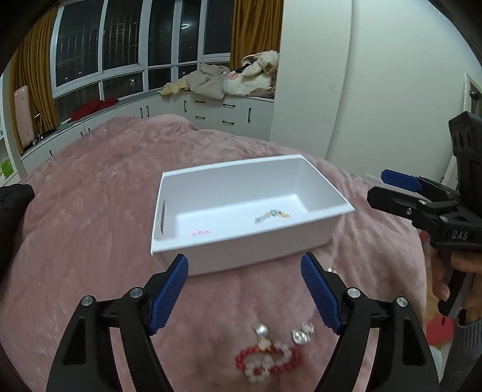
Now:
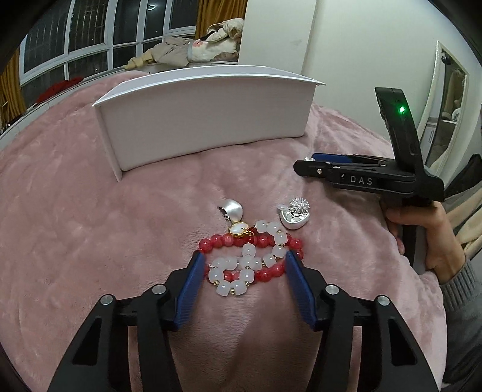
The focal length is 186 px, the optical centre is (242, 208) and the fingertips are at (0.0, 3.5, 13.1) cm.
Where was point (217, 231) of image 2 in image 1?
[250, 343]
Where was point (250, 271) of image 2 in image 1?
[267, 370]
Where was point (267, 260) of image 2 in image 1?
[278, 364]
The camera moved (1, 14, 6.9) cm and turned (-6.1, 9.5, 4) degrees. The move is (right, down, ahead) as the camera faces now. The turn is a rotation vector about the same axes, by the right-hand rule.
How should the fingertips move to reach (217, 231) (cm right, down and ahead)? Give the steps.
Match in image 1: (250, 343)
Lens distortion: too large to triangulate
Estimated depth ≈ 14.2 cm
Right of the camera = (x - centre x) * depth / focal length = (217 - 242) * 14.2 / 186 = -1.9 cm
Down from the camera = (y - centre y) * depth / focal length = (231 - 208) * 14.2 / 186 = 1.8 cm
Offset = (right, down, depth) - fingertips = (-1.9, 1.8, 14.2) - (0.0, 3.5, 13.1) = (-1.9, -1.7, 1.1) cm
Between the fingers? no
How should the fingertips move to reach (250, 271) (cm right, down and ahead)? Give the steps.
Match in image 1: (267, 370)
Lens distortion: too large to triangulate
Estimated depth ≈ 11.9 cm
Right of the camera ≈ 0.5 cm
Down from the camera ≈ 4.3 cm
Offset = (right, down, depth) - fingertips = (0.5, 4.3, 11.9) - (0.0, 3.5, 13.1) = (0.5, 0.8, -1.2) cm
Between the fingers? yes
